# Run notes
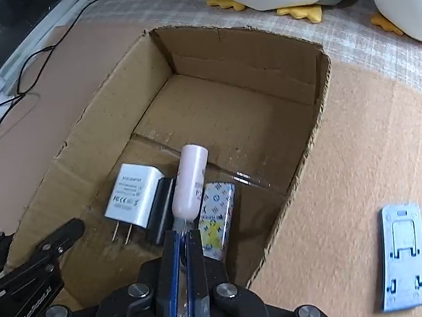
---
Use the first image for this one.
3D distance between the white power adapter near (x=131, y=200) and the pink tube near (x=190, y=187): 5 centimetres
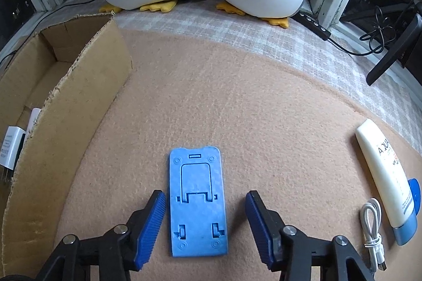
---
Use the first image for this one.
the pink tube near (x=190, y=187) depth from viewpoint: 19 centimetres
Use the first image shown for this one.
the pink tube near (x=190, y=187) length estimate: 6 centimetres
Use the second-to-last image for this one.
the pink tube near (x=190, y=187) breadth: 2 centimetres
